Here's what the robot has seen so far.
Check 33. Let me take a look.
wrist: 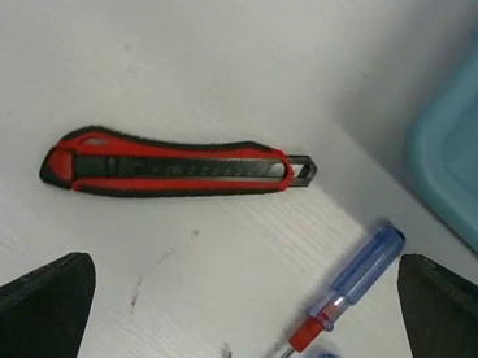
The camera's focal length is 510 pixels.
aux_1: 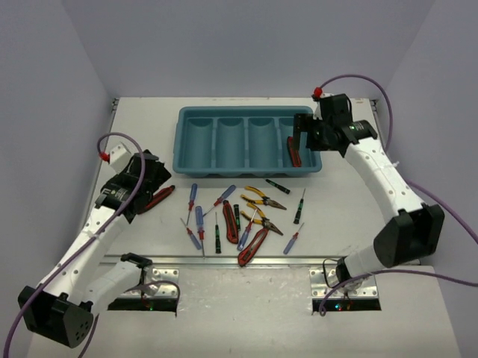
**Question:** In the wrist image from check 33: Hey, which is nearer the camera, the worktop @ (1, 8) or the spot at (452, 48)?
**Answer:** worktop @ (1, 8)

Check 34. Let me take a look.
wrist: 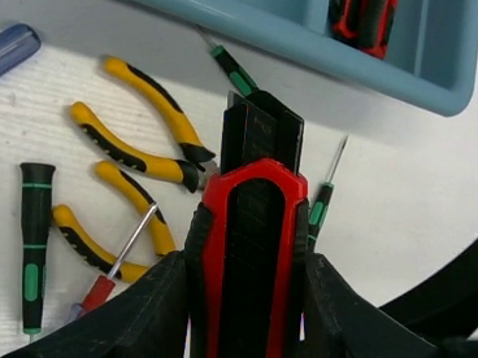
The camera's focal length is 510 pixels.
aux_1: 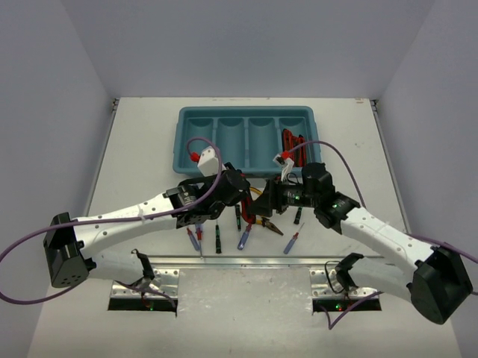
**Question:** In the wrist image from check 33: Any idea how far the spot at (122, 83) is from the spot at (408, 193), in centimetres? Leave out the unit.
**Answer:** 20.1

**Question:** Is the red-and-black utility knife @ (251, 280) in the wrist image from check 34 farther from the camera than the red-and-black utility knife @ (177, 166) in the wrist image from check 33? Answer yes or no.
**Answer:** No.

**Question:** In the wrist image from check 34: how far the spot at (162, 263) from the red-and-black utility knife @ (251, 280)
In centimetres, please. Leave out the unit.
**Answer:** 2.4

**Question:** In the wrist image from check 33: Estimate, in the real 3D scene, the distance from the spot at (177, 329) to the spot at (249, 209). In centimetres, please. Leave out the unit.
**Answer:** 8.7

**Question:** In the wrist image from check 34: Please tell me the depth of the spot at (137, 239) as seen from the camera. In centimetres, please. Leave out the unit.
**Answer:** 33.5

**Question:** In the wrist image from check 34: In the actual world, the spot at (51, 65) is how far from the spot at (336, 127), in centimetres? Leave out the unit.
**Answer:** 23.7

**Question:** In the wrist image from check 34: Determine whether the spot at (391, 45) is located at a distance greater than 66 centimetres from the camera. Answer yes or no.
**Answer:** No.

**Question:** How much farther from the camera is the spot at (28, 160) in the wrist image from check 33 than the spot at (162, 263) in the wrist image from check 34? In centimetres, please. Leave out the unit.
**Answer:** 16.4

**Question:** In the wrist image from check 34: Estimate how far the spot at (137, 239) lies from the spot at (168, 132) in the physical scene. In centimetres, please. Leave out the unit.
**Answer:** 7.5

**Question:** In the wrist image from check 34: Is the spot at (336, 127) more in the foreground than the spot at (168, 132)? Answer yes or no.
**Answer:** No.

